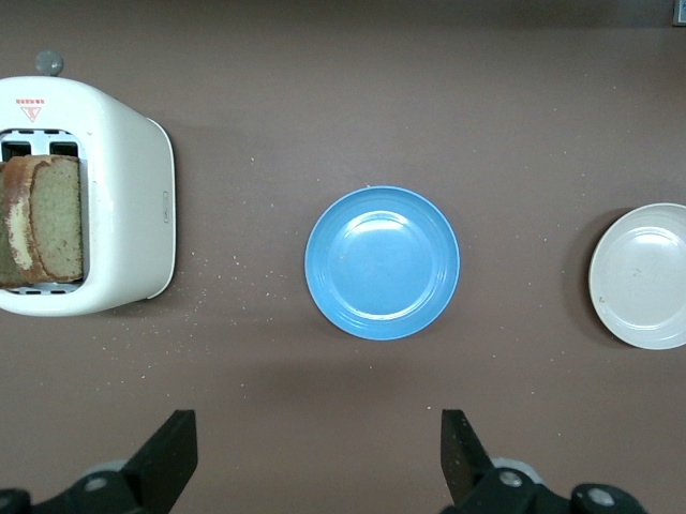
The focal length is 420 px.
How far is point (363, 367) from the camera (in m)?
0.564
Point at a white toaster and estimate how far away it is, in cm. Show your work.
Location: (50, 115)
Edge pixels: (87, 86), (87, 313)
Size in the image = 313 - 86 = 227 px
Real size ~ 21.0 cm
Distance = focal length * real size / size in the image = 420 * 21.0 / 227 = 38.9 cm
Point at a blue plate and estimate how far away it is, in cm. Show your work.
Location: (382, 254)
Edge pixels: (306, 263), (459, 263)
Size in the image = 459 - 306 = 153 px
Real size ~ 19.8 cm
Distance = focal length * real size / size in the image = 420 * 19.8 / 153 = 54.4 cm
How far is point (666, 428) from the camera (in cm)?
59.1
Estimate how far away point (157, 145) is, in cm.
47.5
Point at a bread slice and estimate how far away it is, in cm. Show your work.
Location: (41, 195)
Edge pixels: (40, 155), (44, 282)
Size in the image = sqrt((44 - 40)**2 + (282 - 155)**2) = 127 px
Real size ~ 10.0 cm
Distance = focal length * real size / size in the image = 420 * 10.0 / 127 = 33.1 cm
